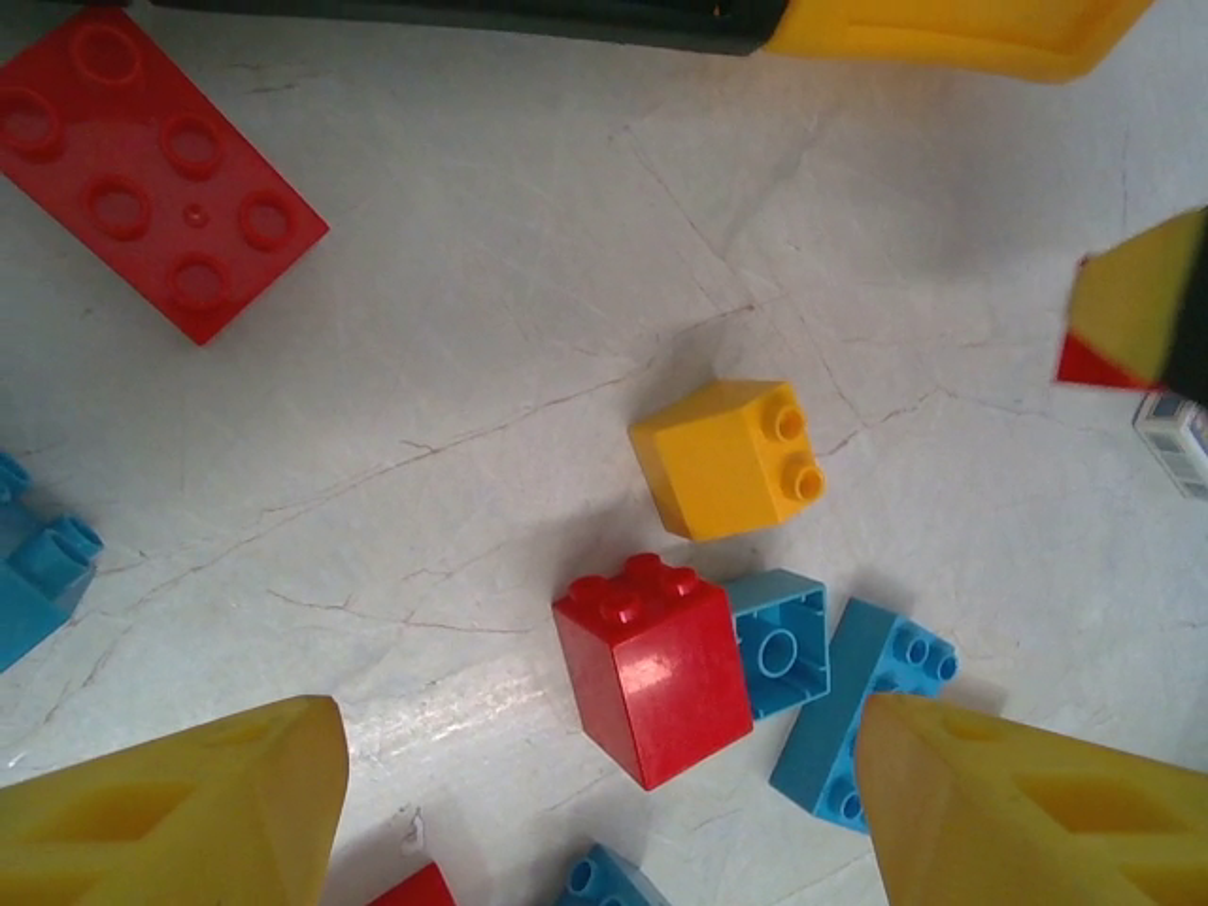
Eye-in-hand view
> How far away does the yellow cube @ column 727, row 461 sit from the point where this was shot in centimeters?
17.7
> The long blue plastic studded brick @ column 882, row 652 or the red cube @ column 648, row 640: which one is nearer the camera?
red cube
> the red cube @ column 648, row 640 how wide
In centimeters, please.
4.3
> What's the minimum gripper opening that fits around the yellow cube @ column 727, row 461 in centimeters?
4.1
